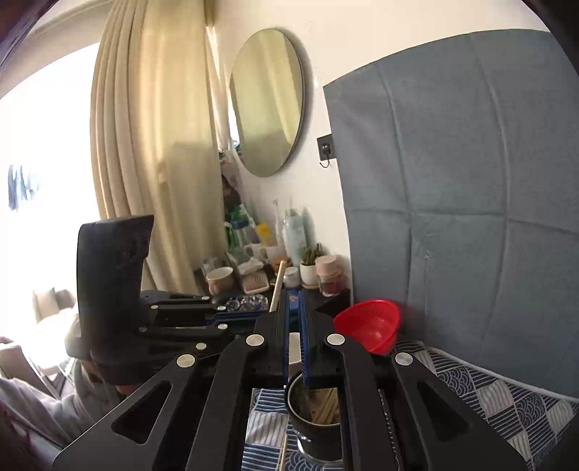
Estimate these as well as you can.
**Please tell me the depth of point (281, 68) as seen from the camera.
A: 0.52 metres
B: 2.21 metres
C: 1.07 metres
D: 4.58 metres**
A

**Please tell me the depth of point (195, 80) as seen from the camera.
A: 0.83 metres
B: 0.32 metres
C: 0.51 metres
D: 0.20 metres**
A

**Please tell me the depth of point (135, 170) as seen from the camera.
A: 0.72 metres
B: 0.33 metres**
A

